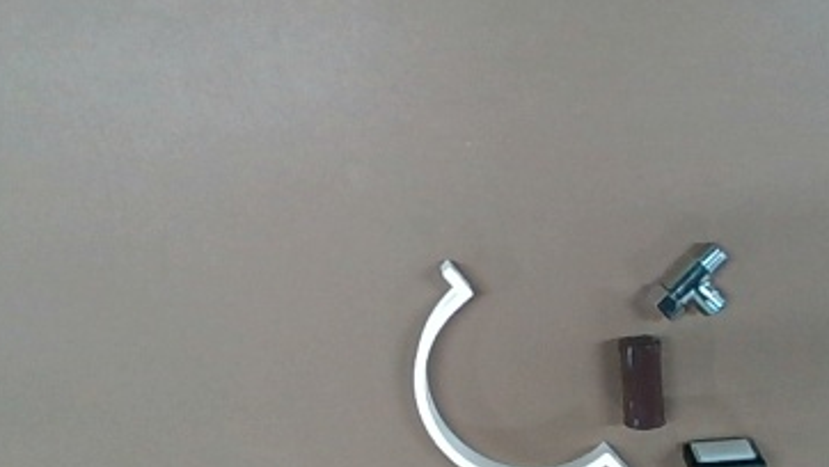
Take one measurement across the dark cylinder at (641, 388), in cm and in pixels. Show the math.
Actual span ≈ 6.4 cm
Edge pixels: (639, 337), (644, 429)
Span in the image = √((644 − 639)² + (429 − 337)²) = 92 px
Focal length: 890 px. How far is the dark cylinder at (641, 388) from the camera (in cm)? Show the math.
Depth = focal length × actual span ÷ span in the image = 890 × 6.4 ÷ 92 = 61.9 cm
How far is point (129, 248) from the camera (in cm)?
63.9
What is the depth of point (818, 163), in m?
0.600
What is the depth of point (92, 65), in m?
0.617
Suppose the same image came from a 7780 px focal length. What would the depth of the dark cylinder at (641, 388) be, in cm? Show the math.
Depth = focal length × actual span ÷ span in the image = 7780 × 6.4 ÷ 92 = 541.2 cm
